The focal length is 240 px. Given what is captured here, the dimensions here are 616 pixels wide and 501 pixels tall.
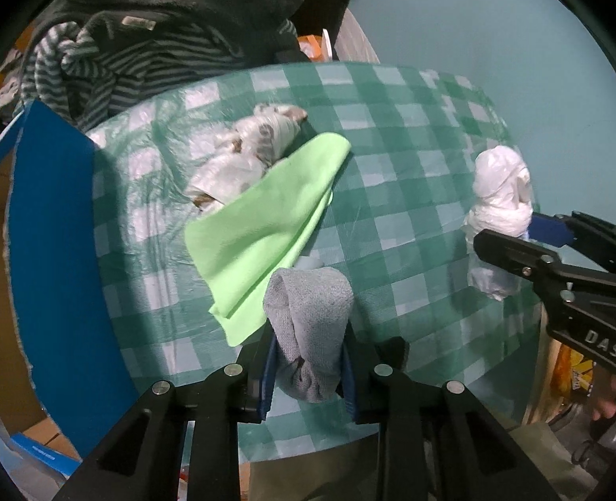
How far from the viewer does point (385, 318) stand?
19.8cm

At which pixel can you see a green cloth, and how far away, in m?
(267, 228), 0.168 m

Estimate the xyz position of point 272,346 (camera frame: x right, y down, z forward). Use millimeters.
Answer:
(-15, 39, 93)

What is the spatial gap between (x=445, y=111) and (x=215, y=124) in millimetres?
263

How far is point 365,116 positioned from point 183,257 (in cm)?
21.4

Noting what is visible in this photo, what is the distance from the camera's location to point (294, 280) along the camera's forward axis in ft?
0.357

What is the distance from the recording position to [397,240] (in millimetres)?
205

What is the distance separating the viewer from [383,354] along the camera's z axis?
0.526 feet

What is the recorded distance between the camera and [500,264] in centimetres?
10.1

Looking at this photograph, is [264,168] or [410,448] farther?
[264,168]

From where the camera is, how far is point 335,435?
0.596 feet

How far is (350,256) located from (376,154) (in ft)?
0.331

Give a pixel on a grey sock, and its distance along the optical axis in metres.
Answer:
(307,331), 0.094 metres

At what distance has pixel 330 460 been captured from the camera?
0.570 feet

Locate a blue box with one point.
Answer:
(62,252)

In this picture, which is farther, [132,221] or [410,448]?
[132,221]

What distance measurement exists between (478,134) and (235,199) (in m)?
0.305

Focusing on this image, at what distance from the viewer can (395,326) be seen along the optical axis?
0.198 m

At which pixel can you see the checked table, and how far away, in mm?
[426, 152], 218 mm

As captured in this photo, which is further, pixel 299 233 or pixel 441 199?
pixel 441 199

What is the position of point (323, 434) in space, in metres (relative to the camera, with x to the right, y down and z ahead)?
(0.015, 0.172, 0.181)
